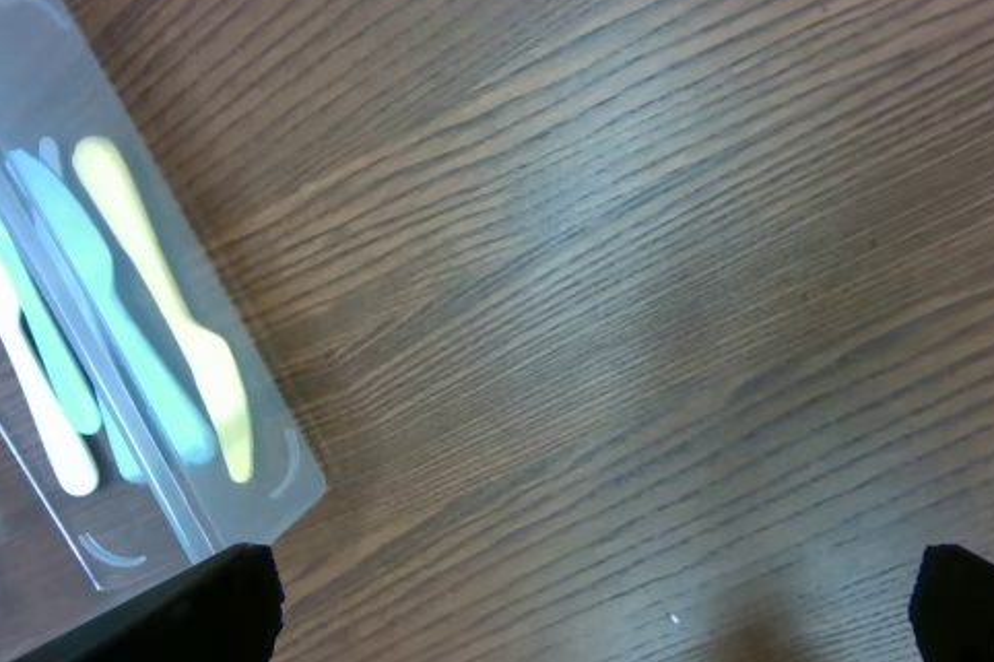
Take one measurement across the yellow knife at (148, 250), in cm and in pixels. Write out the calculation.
Actual span ≈ 16.8 cm
Edges: (90, 136), (253, 458)
Apparent span = sqrt((253 - 90)^2 + (458 - 136)^2) = 361 px
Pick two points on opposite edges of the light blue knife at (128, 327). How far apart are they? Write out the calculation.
Actual span ≈ 17.2 cm
Edges: (30, 155), (206, 463)
Apparent span = sqrt((206 - 30)^2 + (463 - 155)^2) = 355 px
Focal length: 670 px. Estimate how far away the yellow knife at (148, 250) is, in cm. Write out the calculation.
Depth = focal length * actual span / apparent span = 670 * 16.8 / 361 = 31.2 cm
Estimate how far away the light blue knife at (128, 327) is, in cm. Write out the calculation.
Depth = focal length * actual span / apparent span = 670 * 17.2 / 355 = 32.5 cm
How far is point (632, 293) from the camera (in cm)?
29.2
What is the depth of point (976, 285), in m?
0.268
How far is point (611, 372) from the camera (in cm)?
29.9
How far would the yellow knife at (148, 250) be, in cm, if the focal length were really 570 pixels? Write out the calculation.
Depth = focal length * actual span / apparent span = 570 * 16.8 / 361 = 26.5 cm
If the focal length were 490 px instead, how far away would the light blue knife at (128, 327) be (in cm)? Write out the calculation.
Depth = focal length * actual span / apparent span = 490 * 17.2 / 355 = 23.7 cm
